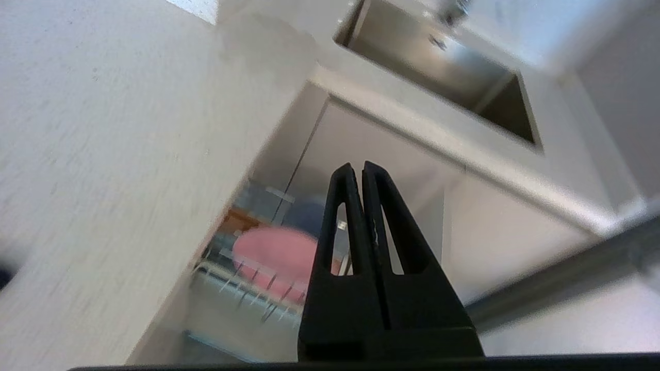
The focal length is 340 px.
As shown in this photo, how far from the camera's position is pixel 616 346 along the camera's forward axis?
80.7 centimetres

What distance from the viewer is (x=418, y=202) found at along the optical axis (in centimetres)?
77.6

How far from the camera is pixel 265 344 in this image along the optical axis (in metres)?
0.940

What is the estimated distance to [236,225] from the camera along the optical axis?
635 mm
